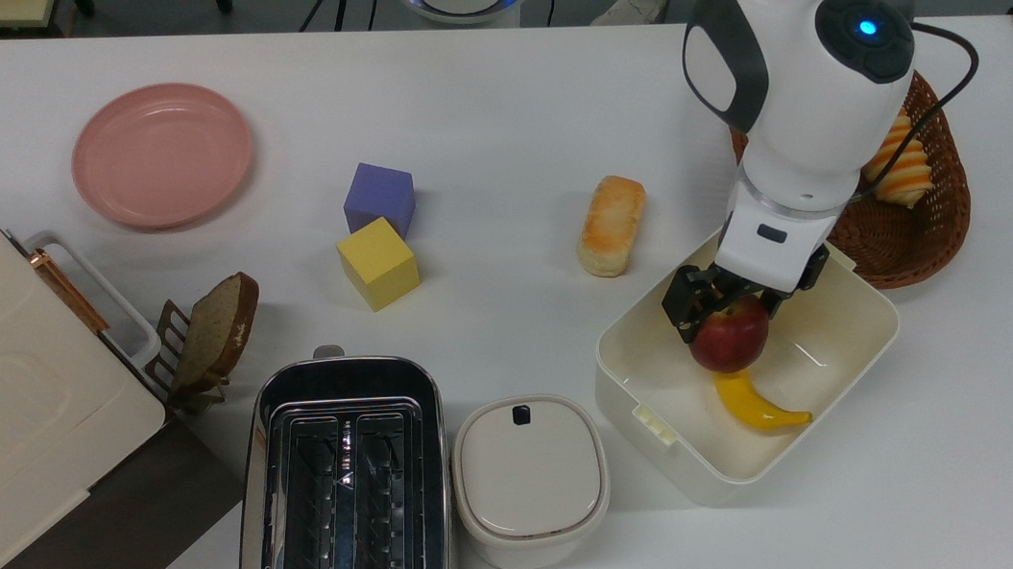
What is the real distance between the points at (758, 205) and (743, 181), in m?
0.024
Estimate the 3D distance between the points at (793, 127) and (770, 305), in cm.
28.4
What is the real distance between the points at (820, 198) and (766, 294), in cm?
22.3
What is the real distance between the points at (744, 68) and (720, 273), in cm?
20.1
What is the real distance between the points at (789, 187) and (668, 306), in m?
0.191
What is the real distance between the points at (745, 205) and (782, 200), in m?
0.028
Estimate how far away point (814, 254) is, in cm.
76.8
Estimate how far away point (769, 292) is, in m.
0.834
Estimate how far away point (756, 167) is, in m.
0.638
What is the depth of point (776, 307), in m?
0.830
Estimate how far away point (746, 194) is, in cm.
65.3
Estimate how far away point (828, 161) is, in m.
0.589
